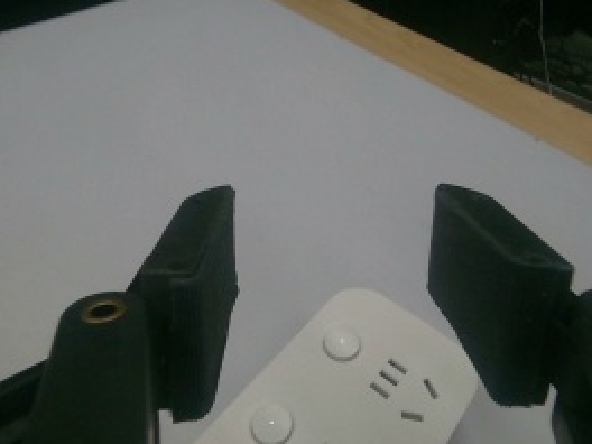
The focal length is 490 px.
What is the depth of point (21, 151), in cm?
33.2
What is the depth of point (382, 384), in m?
0.186
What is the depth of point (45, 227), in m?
0.283
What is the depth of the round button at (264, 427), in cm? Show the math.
Physical span ~ 1.4 cm
Endpoints: (251, 432), (290, 419)
Apparent span = sqrt((290 - 251)**2 + (432 - 419)**2) = 41 px
Depth = focal length * physical span / apparent span = 490 * 1.4 / 41 = 16.7 cm
